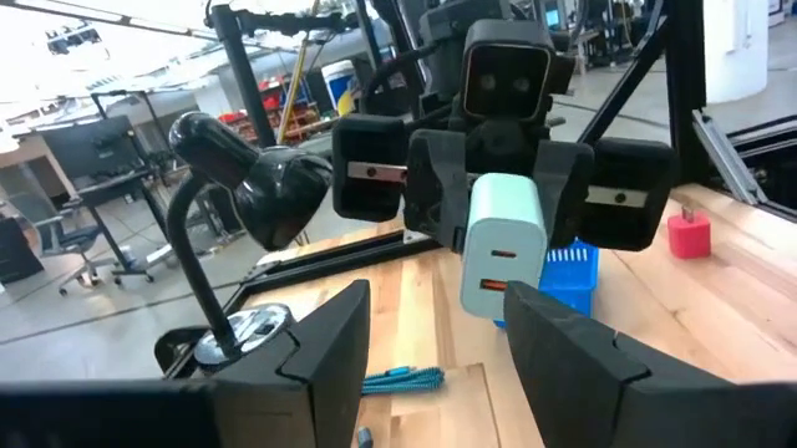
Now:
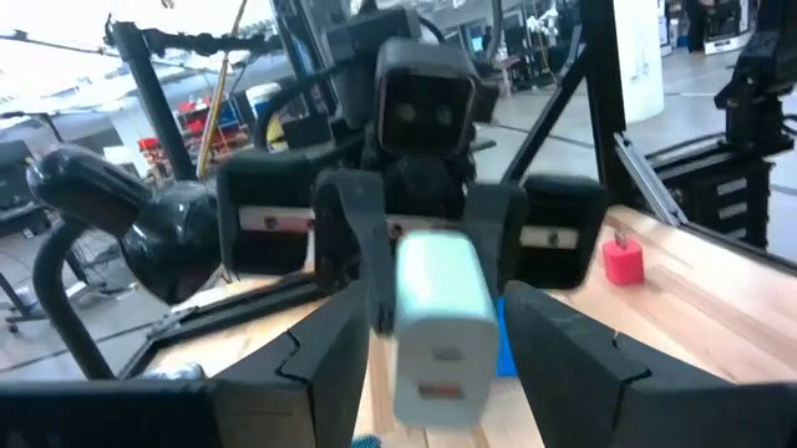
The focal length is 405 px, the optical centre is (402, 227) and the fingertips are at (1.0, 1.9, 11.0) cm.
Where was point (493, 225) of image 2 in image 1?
[559, 176]
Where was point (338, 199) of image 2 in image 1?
[427, 152]
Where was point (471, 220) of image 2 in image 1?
[539, 171]
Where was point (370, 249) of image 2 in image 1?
[450, 191]
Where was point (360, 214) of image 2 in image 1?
[445, 165]
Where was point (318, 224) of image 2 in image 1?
[409, 174]
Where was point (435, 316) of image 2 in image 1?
[495, 218]
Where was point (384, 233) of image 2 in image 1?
[462, 180]
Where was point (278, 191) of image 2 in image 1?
[377, 148]
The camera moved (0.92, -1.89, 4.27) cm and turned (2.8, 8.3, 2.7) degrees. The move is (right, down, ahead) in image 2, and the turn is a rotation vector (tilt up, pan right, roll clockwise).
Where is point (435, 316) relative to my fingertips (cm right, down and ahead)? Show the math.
In image 1: (495, 218)
Lens distortion: small
Corrected for the turn = (495, 218) rotated by (-2.8, -8.3, -2.7) degrees = (435, 235)
Shift in y = 235 - 316 = -81 px
Pixels from centre = 235 - 227 = 8 px
Depth = (focal length · move down - pixels from centre · move ahead) / shift = (405 · (-1.89) - 8 · 4.27) / (-81) = (-765.45 - 34.16) / (-81) = -799.61 / (-81) = 9.9 cm
Right of the camera = (x - centre x) · depth / focal length = (435 - 402) · 9.9 / 405 = 0.8 cm
Down from the camera = (y - centre y) · depth / focal length = (316 - 227) · 9.9 / 405 = 2.2 cm
From the fingertips = (right, down, depth) - fingertips = (0.8, 2.2, 9.9) - (1.0, 1.9, 11.0) = (-0.2, 0.3, -1.1) cm
Is that point where the fingertips would close? yes
